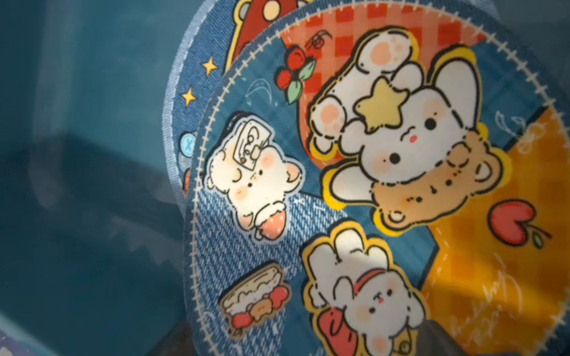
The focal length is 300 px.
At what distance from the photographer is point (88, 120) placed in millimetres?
212

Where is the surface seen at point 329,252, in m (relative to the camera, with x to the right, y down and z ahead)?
(0.021, 0.032, 0.135)

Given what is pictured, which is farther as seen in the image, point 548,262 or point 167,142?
point 167,142

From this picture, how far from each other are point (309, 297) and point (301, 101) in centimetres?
8.6

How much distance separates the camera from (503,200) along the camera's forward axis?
0.366 ft

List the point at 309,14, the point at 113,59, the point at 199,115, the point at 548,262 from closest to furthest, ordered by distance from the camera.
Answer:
the point at 548,262, the point at 309,14, the point at 199,115, the point at 113,59

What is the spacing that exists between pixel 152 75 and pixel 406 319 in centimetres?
18.6

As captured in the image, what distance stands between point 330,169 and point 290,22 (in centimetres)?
7.2

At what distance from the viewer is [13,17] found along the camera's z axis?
0.667 ft

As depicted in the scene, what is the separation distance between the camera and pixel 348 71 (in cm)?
13.6

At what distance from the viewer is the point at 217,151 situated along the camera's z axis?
0.550 ft

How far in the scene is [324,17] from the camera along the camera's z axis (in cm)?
14.1

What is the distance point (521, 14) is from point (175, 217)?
0.633 ft

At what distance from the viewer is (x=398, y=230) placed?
127mm

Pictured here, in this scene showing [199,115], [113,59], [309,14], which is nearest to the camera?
[309,14]

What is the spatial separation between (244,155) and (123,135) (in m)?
0.09

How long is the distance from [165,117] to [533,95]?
0.18 m

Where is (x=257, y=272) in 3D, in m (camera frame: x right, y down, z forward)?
(-0.013, 0.043, 0.147)

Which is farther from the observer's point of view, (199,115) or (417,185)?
(199,115)

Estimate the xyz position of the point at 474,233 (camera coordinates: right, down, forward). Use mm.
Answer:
(76, 21, 116)

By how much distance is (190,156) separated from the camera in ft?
0.58

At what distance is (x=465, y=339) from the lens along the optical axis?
110 millimetres

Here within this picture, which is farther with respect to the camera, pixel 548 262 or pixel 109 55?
pixel 109 55
